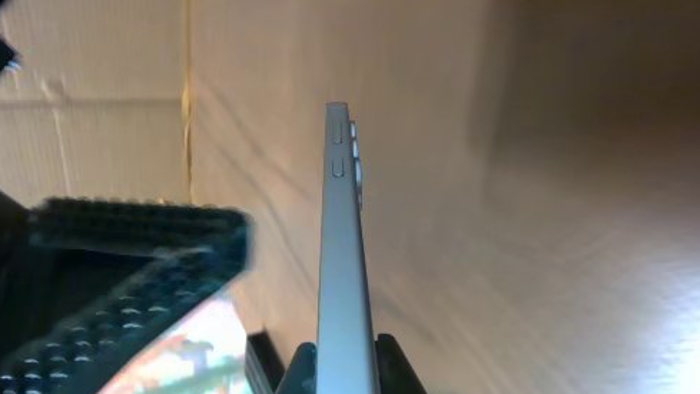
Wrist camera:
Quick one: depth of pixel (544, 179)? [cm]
16.9 centimetres

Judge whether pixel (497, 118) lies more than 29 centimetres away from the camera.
nope

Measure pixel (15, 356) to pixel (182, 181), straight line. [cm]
68.7 centimetres

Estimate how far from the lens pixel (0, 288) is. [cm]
12.3 centimetres

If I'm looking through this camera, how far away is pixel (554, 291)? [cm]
17.1 centimetres

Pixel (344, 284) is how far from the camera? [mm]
78 millimetres

